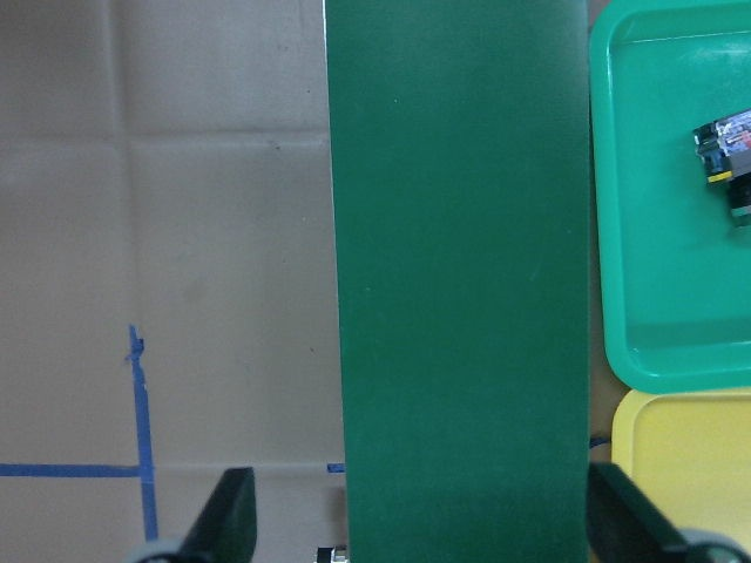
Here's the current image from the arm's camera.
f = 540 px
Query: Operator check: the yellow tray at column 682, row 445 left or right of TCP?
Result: right
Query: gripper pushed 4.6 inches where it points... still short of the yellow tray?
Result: yes
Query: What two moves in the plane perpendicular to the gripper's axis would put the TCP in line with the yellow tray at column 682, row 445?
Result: right 8.3 inches; down 3.3 inches
